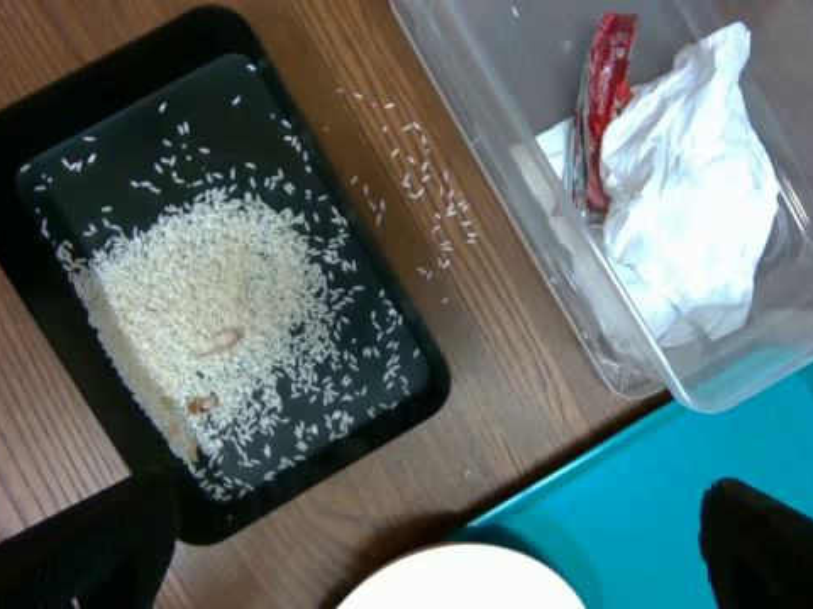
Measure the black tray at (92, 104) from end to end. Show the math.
True size ~ 28.6 cm
Edges: (80, 72), (322, 479)
Size in the image = sqrt((322 - 80)**2 + (479 - 72)**2) = 474 px
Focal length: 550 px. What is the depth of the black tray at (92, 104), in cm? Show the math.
Distance = focal length * true size / size in the image = 550 * 28.6 / 474 = 33.2 cm
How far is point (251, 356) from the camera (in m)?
0.347
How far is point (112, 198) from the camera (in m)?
0.339
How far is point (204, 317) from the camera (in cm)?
34.4
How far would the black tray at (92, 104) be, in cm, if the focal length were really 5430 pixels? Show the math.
Distance = focal length * true size / size in the image = 5430 * 28.6 / 474 = 327.6 cm
